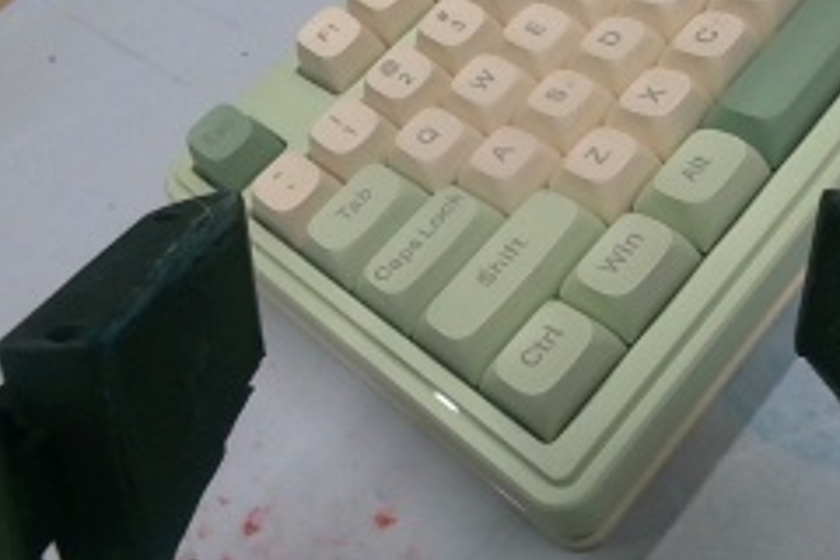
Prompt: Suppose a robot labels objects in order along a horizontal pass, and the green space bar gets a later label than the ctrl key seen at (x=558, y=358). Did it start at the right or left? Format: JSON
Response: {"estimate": "left"}

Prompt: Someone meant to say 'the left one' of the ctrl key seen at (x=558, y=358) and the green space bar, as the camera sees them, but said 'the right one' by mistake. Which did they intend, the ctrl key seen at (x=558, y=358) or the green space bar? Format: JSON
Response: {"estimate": "the ctrl key"}

